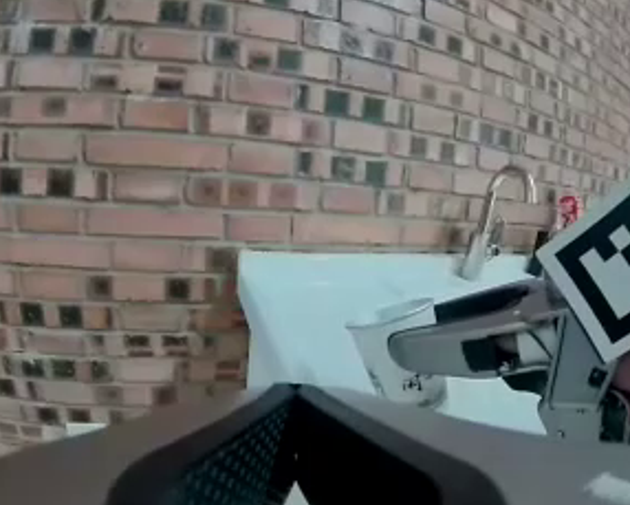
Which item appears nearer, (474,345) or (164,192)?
(474,345)

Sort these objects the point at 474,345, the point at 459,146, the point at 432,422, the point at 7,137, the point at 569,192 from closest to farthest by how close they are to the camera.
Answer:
the point at 432,422 → the point at 474,345 → the point at 7,137 → the point at 459,146 → the point at 569,192

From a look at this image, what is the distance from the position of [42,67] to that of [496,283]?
39.23 inches

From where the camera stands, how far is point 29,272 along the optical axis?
0.468 metres

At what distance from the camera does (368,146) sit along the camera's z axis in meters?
0.620

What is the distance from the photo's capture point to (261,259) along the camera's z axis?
1.923ft

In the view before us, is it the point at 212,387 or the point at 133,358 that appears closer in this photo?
the point at 133,358

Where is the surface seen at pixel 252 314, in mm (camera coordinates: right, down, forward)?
(-87, 87, 457)

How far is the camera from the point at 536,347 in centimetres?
17.0

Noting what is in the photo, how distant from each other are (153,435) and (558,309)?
0.630ft

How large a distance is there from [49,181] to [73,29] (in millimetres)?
259

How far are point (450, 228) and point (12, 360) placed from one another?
96.8 cm

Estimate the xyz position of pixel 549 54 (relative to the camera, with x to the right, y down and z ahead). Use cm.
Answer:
(66.8, -53.5, 73.2)

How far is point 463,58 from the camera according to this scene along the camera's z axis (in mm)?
642

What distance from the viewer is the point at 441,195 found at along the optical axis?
70.9 centimetres

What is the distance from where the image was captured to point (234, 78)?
50.3 cm

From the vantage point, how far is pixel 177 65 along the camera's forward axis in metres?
0.467

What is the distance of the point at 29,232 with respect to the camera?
453mm

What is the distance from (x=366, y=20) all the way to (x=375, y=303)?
1.734 feet

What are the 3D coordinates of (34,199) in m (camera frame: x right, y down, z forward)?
(-0.468, -0.080, 0.443)

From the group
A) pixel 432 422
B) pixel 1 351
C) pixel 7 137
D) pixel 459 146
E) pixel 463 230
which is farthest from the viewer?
pixel 463 230

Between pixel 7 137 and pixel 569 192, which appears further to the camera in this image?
pixel 569 192

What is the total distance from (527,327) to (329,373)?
19.8cm
